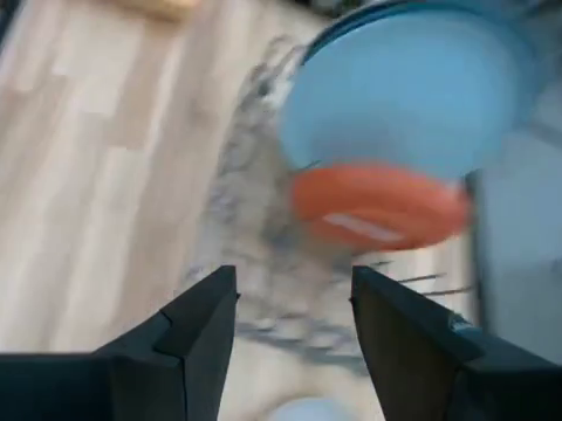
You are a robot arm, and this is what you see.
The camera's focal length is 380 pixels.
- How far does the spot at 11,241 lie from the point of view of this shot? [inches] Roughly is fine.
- 15 in
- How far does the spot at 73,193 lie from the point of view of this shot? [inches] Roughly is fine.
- 17 in
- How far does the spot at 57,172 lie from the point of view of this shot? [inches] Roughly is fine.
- 17 in
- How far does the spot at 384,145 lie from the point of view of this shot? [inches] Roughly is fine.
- 19 in
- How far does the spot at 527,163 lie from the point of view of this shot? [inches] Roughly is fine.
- 83 in
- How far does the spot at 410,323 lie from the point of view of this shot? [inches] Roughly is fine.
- 3 in
